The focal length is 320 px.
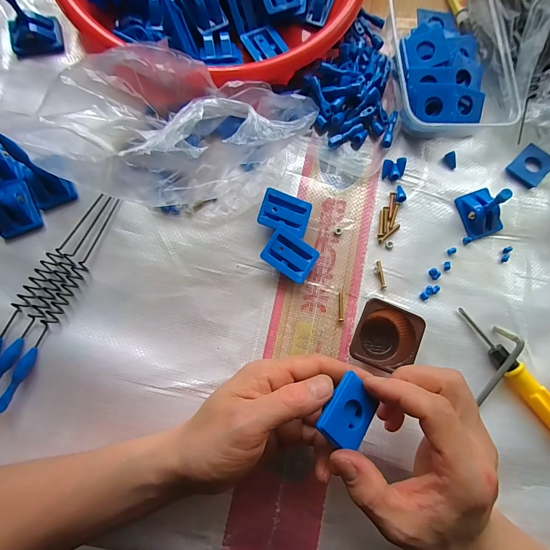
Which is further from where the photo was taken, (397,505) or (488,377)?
(488,377)

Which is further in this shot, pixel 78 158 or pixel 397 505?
pixel 78 158

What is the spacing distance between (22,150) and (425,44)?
0.368 metres

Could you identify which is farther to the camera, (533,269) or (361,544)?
(533,269)

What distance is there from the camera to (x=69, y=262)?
28.6cm

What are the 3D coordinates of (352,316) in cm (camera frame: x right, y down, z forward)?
(7.1, 3.9, 28.1)

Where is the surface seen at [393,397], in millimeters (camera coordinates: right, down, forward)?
(72, 75, 183)

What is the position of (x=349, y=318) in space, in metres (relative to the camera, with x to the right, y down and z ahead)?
(0.069, 0.040, 0.281)

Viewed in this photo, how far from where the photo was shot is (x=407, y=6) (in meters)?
0.369

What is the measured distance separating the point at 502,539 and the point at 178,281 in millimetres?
306

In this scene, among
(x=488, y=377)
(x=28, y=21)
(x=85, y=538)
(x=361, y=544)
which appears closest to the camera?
(x=85, y=538)

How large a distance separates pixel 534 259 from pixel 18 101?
0.519m

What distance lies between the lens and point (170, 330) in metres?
0.275

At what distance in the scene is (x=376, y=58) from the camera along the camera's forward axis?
13.36 inches

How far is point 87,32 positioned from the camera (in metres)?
0.315

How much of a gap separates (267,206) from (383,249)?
0.117 metres

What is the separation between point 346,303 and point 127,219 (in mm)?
214

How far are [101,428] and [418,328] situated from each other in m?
0.275

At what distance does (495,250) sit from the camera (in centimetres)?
30.3

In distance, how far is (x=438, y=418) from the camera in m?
0.168

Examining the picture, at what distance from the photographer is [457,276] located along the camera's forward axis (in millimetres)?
294

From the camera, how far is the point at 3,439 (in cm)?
25.3

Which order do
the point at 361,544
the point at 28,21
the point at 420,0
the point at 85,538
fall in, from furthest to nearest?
the point at 420,0 > the point at 28,21 > the point at 361,544 > the point at 85,538
